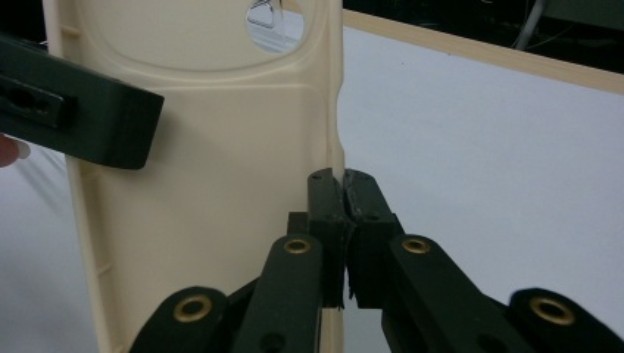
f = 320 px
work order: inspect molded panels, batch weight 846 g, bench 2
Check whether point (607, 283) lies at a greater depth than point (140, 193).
yes
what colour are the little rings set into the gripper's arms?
they're a brassy gold colour.
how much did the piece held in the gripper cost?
can't tell from the photo
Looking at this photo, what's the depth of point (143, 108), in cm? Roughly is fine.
approximately 7 centimeters
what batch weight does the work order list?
the work order lists a batch weight of 846 g.
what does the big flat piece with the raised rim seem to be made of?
it looks like it's made of molded plastic.
